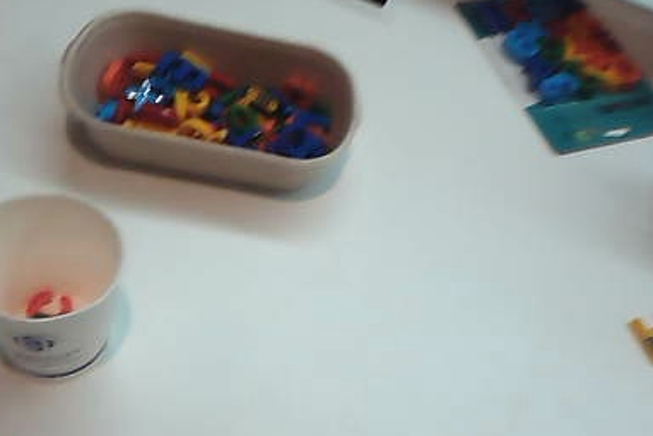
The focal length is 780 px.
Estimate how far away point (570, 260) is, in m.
0.532
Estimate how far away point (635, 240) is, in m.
0.555
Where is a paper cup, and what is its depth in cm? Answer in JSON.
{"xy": [36, 243], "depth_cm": 40.5}
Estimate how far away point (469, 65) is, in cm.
63.7
